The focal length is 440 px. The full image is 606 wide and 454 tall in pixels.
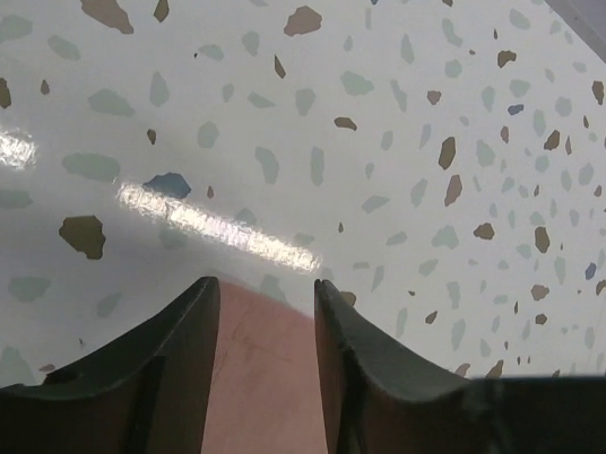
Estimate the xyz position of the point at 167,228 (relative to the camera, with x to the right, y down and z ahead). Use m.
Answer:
(-0.058, 0.001, 0.187)

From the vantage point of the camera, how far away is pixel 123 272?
0.589ft

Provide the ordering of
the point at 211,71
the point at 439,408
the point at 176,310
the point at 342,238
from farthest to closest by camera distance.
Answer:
1. the point at 342,238
2. the point at 211,71
3. the point at 176,310
4. the point at 439,408

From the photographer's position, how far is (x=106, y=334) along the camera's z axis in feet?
0.585

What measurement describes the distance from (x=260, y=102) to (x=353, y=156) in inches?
2.28

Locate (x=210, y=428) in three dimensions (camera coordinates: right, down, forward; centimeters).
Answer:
(-4.3, 9.3, 20.4)

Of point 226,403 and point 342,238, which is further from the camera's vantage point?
point 342,238

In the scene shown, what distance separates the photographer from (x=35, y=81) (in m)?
0.158

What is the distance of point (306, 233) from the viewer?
22.1 centimetres

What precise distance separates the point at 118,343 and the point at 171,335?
0.035 feet

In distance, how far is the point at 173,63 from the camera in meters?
0.182

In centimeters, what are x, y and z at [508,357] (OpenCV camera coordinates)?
(14.1, 9.0, 30.8)

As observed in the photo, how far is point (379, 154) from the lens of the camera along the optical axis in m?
0.239

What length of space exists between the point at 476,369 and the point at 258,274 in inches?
6.84

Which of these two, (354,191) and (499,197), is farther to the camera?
(499,197)

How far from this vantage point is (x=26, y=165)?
0.522 ft

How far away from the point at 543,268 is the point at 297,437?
0.213m

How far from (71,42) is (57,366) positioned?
0.126 meters

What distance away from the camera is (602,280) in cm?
36.0

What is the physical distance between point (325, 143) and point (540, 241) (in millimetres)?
191

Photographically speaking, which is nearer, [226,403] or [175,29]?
[175,29]

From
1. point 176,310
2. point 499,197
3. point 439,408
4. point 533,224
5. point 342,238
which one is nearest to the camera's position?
point 439,408

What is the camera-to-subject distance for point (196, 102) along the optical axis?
0.188m
